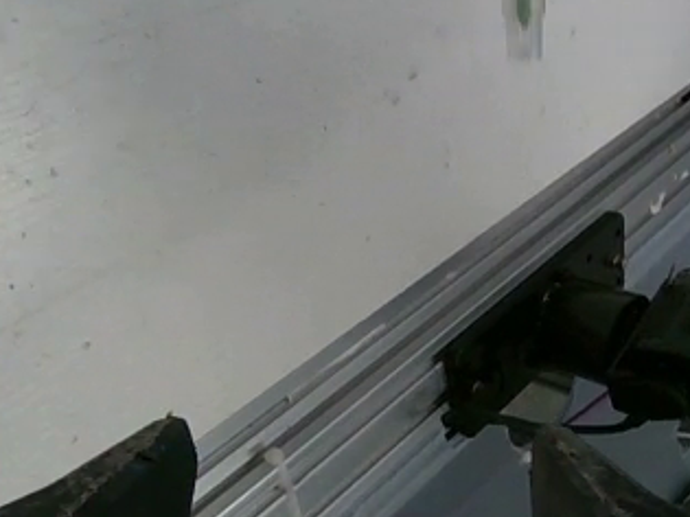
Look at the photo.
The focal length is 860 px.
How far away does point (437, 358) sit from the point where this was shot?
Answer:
50.1 centimetres
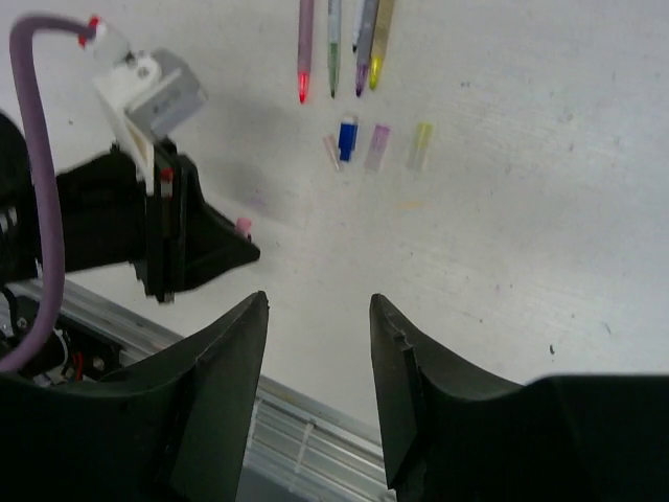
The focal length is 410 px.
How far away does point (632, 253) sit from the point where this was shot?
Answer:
31.3 centimetres
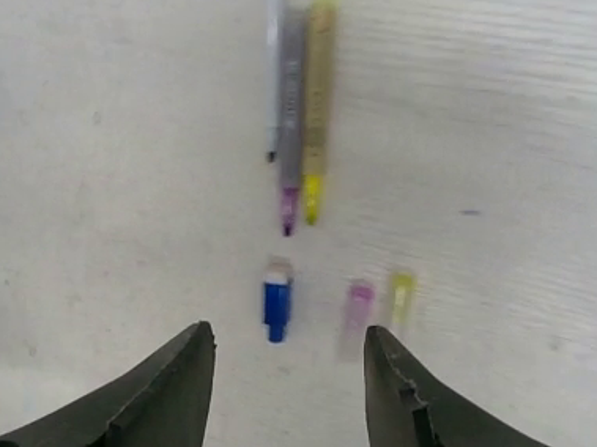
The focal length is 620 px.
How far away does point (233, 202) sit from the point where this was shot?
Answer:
31.8 centimetres
